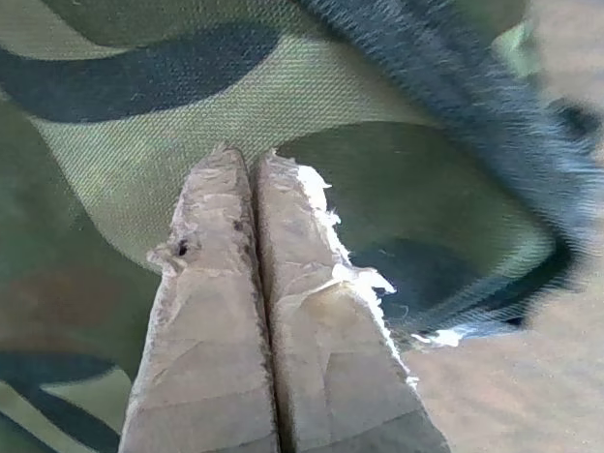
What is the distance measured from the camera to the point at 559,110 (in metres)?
0.292

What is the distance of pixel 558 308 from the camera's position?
1.166 feet

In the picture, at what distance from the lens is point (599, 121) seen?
29.3 centimetres

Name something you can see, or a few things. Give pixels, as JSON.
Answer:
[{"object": "camouflage fabric", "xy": [10, 102]}]

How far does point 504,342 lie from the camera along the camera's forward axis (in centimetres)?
37.5
